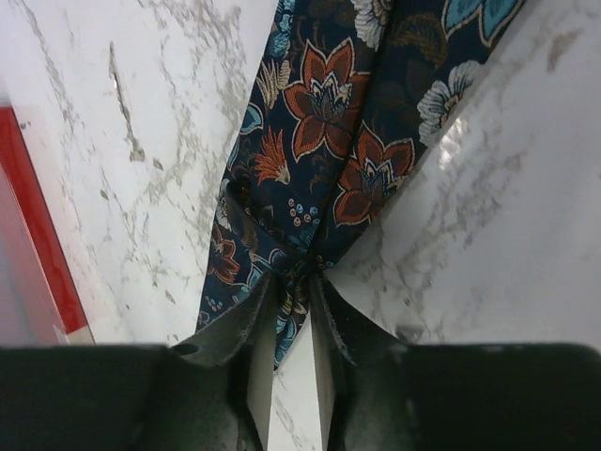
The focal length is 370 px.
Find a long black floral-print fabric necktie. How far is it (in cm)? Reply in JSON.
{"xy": [362, 79], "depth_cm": 10.4}
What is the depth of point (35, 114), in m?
0.282
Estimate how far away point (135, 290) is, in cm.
27.1
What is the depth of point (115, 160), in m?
0.226
